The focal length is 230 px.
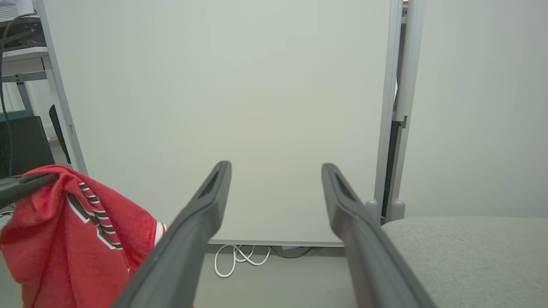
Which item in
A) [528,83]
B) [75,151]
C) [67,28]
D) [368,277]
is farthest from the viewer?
[75,151]

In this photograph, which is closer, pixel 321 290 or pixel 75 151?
pixel 321 290

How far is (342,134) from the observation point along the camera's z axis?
0.650 metres

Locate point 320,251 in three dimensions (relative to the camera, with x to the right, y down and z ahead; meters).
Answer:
(0.174, 0.364, 0.836)

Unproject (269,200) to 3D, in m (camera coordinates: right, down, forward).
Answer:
(-0.015, 0.152, 0.740)

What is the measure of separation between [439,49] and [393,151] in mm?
282

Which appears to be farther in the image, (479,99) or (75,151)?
(75,151)

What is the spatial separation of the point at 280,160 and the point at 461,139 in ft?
1.693

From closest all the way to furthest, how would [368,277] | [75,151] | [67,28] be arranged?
[368,277]
[67,28]
[75,151]

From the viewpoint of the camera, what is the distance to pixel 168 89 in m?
0.663

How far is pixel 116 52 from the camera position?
2.119ft

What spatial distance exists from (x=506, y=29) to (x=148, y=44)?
3.020 feet

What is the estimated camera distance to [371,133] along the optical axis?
25.20 inches

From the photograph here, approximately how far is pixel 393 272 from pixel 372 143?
25.42 inches

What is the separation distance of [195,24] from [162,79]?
17.8 cm

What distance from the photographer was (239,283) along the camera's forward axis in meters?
0.721

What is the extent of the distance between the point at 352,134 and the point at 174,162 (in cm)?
55.6

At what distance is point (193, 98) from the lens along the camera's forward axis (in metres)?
0.663

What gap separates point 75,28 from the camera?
63.7 cm

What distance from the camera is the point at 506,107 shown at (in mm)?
568

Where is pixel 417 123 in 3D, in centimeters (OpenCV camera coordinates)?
(39.4, -8.5, 61.4)

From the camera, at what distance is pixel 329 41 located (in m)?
0.578
